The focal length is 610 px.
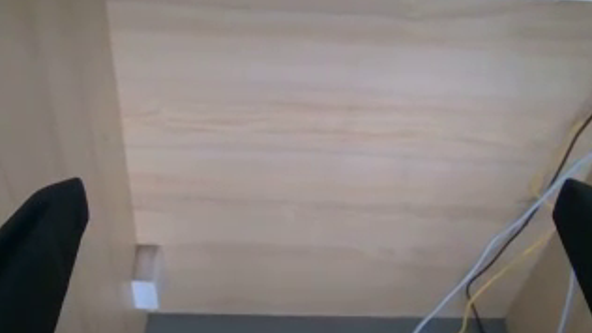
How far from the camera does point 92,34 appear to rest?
69.1cm

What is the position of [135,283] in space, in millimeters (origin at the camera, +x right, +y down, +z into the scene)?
(-260, 195, 982)

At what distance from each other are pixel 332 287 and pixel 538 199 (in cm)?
39.3

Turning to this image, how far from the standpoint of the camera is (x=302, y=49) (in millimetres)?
814

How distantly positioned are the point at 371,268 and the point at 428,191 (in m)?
0.202

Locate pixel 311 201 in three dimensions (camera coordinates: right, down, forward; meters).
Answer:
(0.027, 0.061, 0.995)

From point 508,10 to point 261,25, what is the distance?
0.314 metres

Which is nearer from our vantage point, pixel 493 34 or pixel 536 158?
pixel 493 34

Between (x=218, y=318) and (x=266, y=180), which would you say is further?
(x=218, y=318)

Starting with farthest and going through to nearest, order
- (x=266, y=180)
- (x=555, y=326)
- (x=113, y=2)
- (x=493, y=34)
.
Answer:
(x=555, y=326) → (x=266, y=180) → (x=493, y=34) → (x=113, y=2)

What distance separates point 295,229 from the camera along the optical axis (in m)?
1.030

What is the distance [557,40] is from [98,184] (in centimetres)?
61.9

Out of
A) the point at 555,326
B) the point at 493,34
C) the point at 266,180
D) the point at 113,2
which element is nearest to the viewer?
the point at 113,2

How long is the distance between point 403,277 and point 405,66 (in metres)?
0.454

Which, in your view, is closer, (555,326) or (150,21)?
(150,21)

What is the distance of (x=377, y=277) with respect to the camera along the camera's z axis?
113.3cm

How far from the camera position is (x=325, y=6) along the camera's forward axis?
780 mm

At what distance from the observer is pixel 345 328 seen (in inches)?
46.23

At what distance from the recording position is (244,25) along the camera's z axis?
78.5 cm

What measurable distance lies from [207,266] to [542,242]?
59.7 centimetres

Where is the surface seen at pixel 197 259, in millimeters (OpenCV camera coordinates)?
(-170, 167, 1061)

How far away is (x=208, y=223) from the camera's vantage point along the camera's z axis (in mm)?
1007

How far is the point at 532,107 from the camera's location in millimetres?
903
